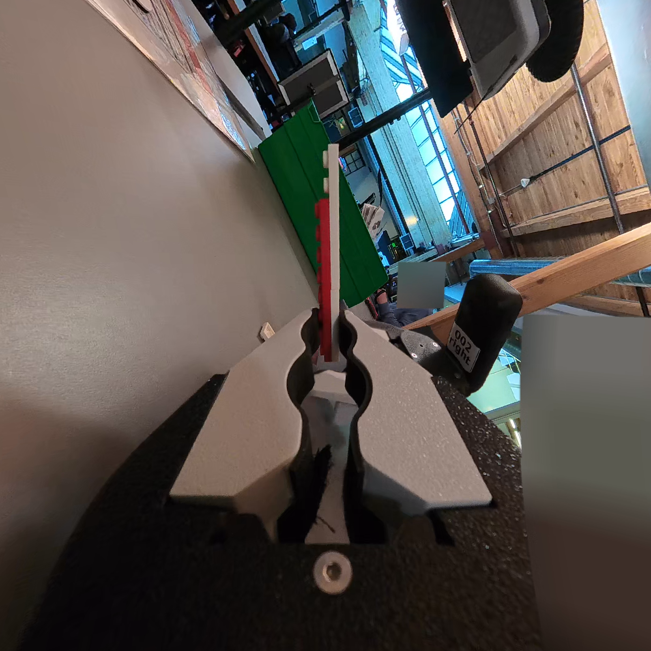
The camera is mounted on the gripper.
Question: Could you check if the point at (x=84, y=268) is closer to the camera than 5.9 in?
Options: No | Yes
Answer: Yes

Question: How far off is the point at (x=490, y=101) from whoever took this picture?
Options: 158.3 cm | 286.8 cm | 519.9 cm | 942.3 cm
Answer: 519.9 cm

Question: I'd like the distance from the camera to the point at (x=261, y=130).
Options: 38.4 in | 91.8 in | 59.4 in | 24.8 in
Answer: 24.8 in

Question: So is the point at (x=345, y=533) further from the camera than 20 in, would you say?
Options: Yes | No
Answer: No

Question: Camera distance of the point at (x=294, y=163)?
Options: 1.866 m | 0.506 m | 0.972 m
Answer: 0.506 m

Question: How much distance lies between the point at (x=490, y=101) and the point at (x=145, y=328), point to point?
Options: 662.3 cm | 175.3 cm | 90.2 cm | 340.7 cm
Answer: 662.3 cm

